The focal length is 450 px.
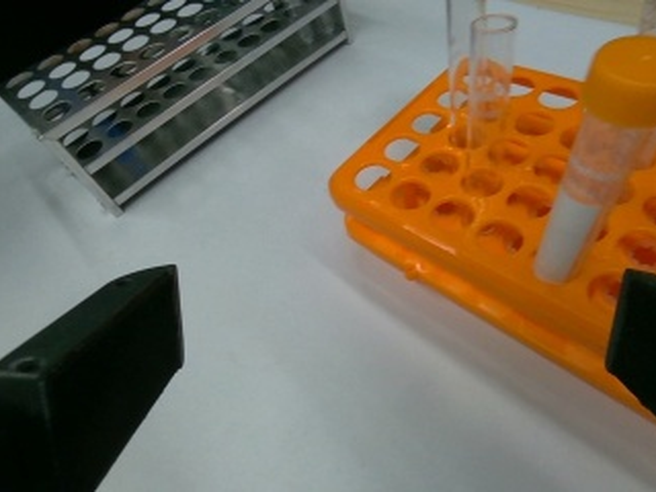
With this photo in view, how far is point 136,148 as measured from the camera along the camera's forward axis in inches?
12.46

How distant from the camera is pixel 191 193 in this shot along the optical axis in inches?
12.38

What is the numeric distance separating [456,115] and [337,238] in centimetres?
9.2

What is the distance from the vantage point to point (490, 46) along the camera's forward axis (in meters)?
0.146

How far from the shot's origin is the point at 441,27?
36.7cm

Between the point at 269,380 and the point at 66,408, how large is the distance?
0.157 meters

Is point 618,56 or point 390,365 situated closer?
point 618,56

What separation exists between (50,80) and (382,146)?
0.234m

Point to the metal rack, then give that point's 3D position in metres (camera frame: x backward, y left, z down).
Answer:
[171, 83], at (-0.324, 0.112, -0.117)

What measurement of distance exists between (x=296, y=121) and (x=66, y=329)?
286mm

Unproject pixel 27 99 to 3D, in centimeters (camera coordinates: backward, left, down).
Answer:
(-29.5, 19.4, -9.5)

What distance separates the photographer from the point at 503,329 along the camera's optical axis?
0.185m

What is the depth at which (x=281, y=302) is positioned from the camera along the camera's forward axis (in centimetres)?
24.0

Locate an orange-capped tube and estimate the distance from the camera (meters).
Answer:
[611,154], 0.107 meters

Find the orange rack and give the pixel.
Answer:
(488, 224)

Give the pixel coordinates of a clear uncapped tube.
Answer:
[488, 93]

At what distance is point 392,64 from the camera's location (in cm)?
35.1

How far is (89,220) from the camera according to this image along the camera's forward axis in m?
0.325

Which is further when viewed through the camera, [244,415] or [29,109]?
[29,109]

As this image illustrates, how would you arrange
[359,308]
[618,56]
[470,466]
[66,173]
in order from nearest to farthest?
1. [618,56]
2. [470,466]
3. [359,308]
4. [66,173]

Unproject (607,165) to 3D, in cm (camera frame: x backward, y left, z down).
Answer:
(-11.0, -7.1, -2.1)
